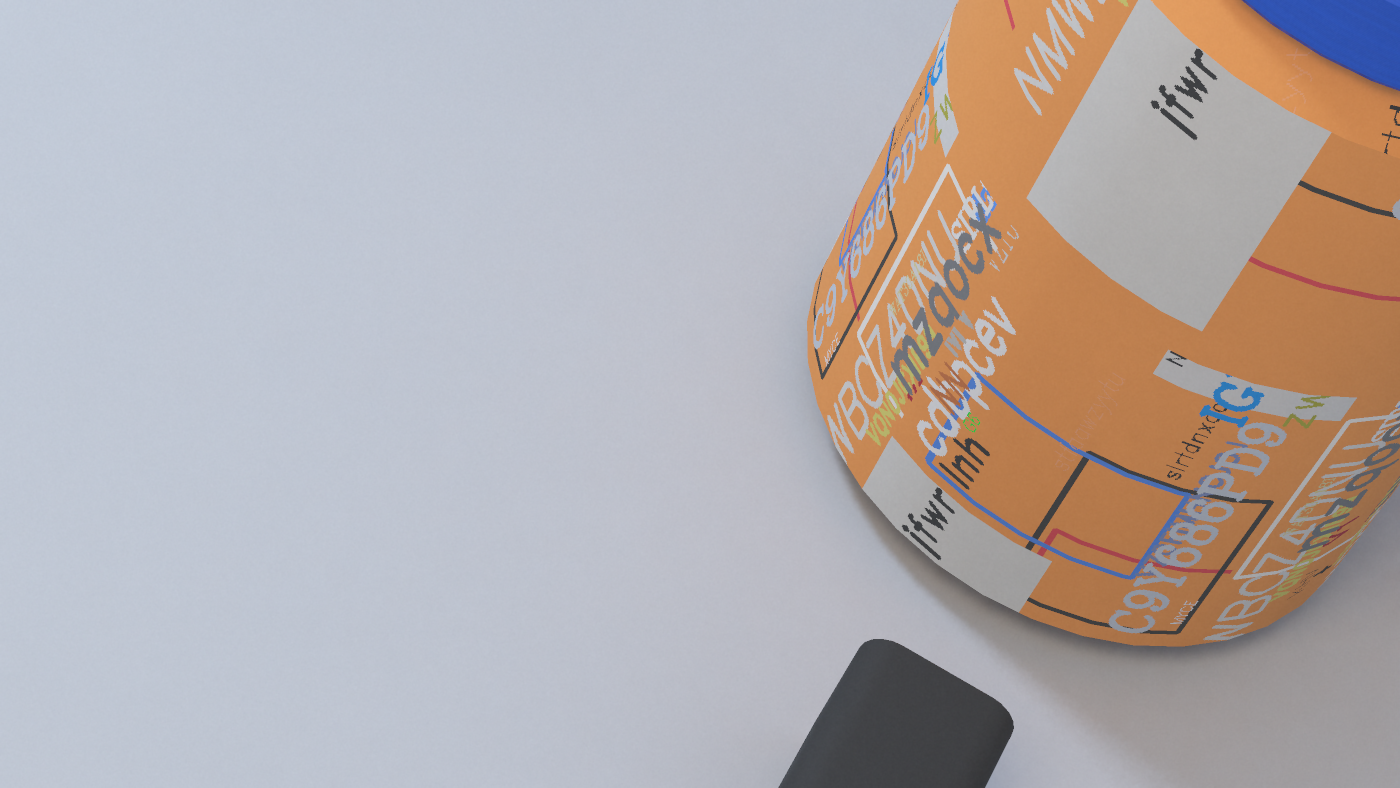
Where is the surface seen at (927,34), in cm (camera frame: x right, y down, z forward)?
(3.6, -5.8, 56.4)

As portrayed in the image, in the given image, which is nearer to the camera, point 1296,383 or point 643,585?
point 1296,383

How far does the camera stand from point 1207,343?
442 mm

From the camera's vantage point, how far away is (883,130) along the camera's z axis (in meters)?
0.548

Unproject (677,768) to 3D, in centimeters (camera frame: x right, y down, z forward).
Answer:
(-0.3, 4.9, 46.3)

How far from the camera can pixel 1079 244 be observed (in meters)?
0.442

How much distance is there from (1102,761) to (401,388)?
10.9cm

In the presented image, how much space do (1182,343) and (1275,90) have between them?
43mm

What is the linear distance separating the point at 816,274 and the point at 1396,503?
3.72 inches

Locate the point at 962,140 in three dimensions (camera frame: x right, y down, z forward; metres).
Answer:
(0.034, -0.033, 0.457)

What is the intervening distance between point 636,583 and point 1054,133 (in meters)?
0.089

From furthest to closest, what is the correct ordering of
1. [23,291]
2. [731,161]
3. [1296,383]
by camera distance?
[731,161] → [23,291] → [1296,383]

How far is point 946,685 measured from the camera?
0.449 metres

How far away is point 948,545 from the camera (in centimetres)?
48.6

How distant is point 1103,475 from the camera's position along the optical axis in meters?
0.464

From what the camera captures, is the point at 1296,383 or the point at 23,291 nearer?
the point at 1296,383

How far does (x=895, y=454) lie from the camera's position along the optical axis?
0.485m

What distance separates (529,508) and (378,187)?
58 mm

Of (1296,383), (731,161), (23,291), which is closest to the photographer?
(1296,383)

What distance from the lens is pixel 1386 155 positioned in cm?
41.3

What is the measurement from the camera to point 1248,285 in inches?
17.05

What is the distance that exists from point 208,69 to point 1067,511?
14.2 centimetres

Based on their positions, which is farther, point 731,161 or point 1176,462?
point 731,161
